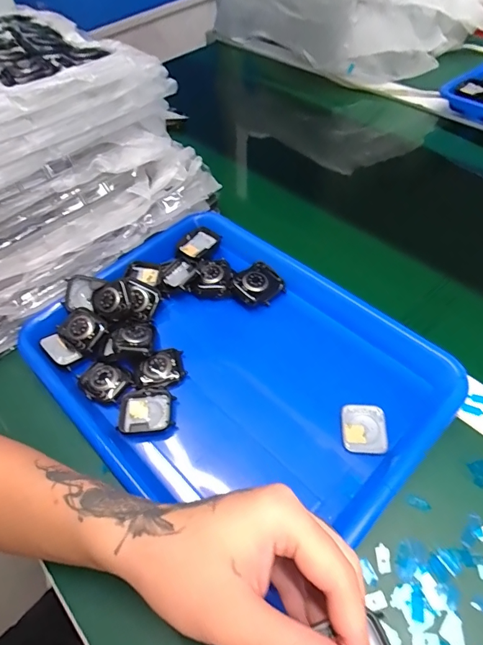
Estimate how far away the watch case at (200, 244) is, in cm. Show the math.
Opposite edges: (177, 244), (219, 244)
Physical size ~ 4.6 cm
Size in the image = 219 - 177 = 42 px
Focal length ~ 410 px
Distance from the camera = focal length * physical size / size in the image = 410 * 4.6 / 42 = 44.9 cm
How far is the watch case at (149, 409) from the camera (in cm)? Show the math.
Opposite edges: (119, 411), (173, 411)
Physical size ~ 4.5 cm
Size in the image = 173 - 119 = 54 px
Distance from the camera = focal length * physical size / size in the image = 410 * 4.5 / 54 = 34.2 cm
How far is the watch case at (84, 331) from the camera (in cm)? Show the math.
Opposite edges: (94, 313), (67, 346)
Physical size ~ 4.0 cm
Size in the image = sqrt((94 - 67)**2 + (346 - 313)**2) = 43 px
Distance from the camera = focal length * physical size / size in the image = 410 * 4.0 / 43 = 38.1 cm
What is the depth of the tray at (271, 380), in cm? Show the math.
Opposite edges: (39, 314), (379, 518)
Physical size ~ 35.3 cm
Size in the image = sqrt((379 - 39)**2 + (518 - 314)**2) = 397 px
Distance from the camera = focal length * physical size / size in the image = 410 * 35.3 / 397 = 36.5 cm
